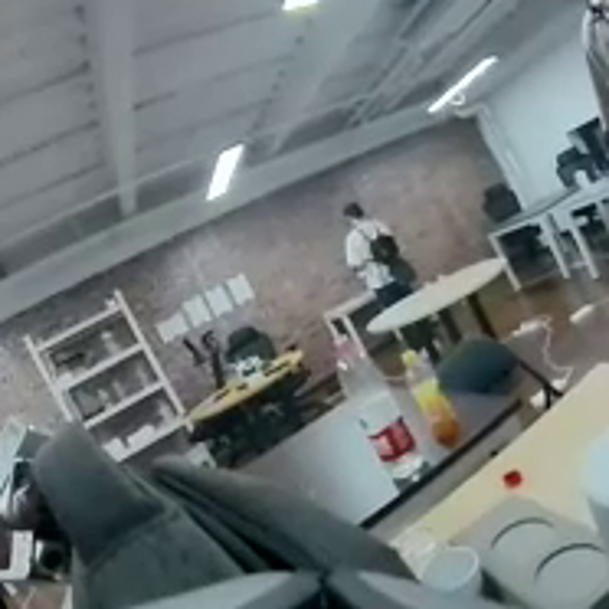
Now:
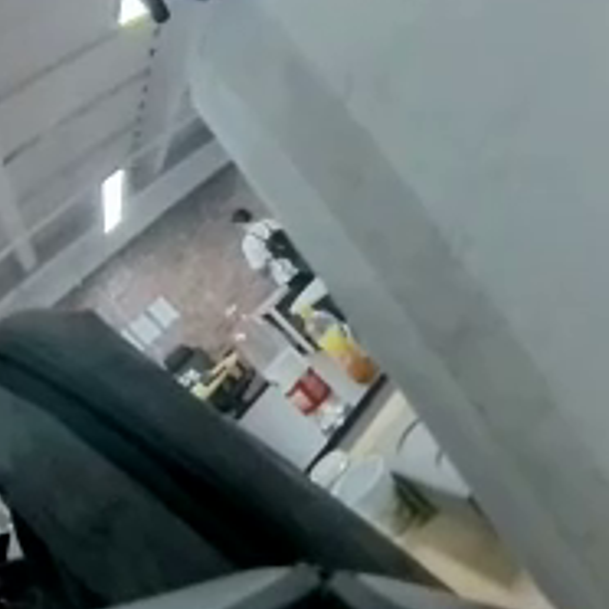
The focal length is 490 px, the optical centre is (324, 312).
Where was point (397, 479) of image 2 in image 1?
[486, 577]
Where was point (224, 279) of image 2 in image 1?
[307, 273]
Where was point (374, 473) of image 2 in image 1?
[467, 568]
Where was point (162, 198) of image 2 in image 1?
[270, 179]
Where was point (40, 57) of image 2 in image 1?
[194, 19]
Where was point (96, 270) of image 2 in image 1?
[188, 231]
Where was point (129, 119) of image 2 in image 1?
[260, 97]
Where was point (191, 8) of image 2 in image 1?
[349, 9]
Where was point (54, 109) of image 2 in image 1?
[192, 71]
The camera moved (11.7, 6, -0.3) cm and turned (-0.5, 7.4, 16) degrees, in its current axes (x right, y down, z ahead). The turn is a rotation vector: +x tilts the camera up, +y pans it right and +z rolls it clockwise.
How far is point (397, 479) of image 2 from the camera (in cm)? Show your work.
In image 1: (486, 577)
Lens distortion: too large to triangulate
Depth ≈ 58.0 cm
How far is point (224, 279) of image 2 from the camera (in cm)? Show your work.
In image 1: (307, 273)
Lens distortion: small
Without the rotation = (307, 273) rotated by (0.5, -7.4, -16) degrees = (233, 283)
Shift in x = 233 - 224 = 9 px, too small to triangulate
Depth ≈ 527.7 cm
